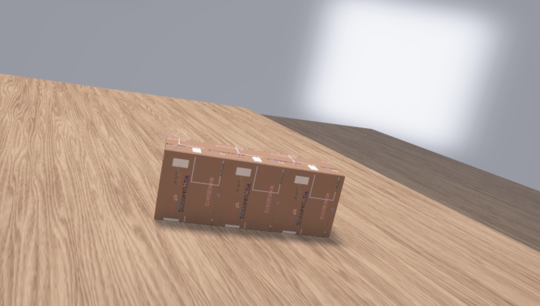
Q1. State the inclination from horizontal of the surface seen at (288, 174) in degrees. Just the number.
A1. 90

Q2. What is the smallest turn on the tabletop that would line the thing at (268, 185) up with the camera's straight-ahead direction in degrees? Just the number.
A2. 75

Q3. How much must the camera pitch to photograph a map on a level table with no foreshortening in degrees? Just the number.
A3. 77

